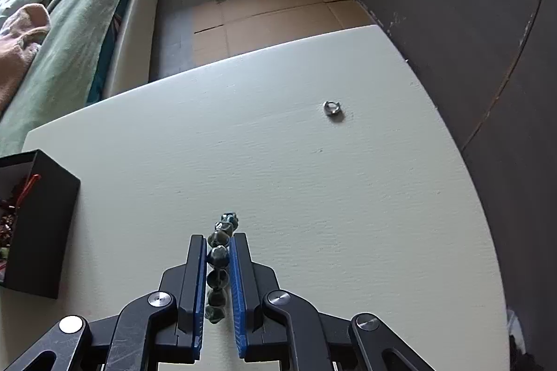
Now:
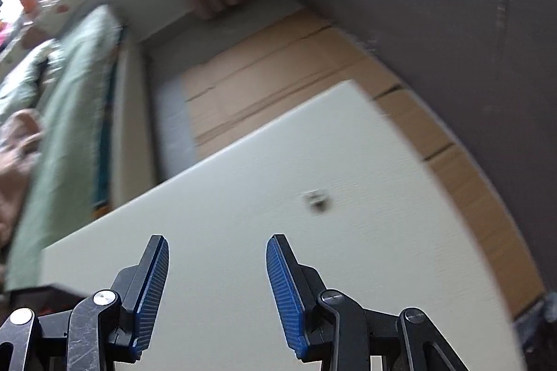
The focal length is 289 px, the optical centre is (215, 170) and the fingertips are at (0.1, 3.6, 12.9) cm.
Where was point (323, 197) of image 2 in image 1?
[338, 109]
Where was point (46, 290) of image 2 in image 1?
[26, 162]
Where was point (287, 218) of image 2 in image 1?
[297, 123]
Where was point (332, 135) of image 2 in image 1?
[352, 62]
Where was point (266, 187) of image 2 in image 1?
[280, 92]
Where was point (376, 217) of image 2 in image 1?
[386, 139]
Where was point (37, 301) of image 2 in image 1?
[13, 176]
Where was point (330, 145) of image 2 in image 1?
[349, 70]
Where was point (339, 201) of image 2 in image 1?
[354, 116]
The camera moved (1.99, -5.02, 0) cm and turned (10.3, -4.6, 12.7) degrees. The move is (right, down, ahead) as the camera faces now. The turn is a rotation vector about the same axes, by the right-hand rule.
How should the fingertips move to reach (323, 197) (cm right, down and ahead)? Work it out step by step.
Same point in image 1: (338, 109)
Lens distortion: too large to triangulate
Depth ≈ 20.0 cm
Right of the camera ≈ 7.9 cm
Down from the camera ≈ 2.0 cm
From the fingertips = (right, down, depth) - fingertips = (7.9, 2.0, 20.0) - (0.1, 3.6, 12.9) = (7.8, -1.6, 7.1) cm
Would closing now pinch that exact spot? no
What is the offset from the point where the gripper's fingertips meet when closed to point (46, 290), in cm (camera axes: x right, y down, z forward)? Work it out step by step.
Same point in image 1: (26, 162)
Lens distortion: too large to triangulate
Depth ≈ 22.6 cm
Right of the camera ≈ -16.3 cm
Down from the camera ≈ 11.7 cm
From the fingertips = (right, down, depth) - fingertips = (-16.3, 11.7, 22.6) - (0.1, 3.6, 12.9) = (-16.4, 8.1, 9.7) cm
Would closing now pinch that exact spot? no
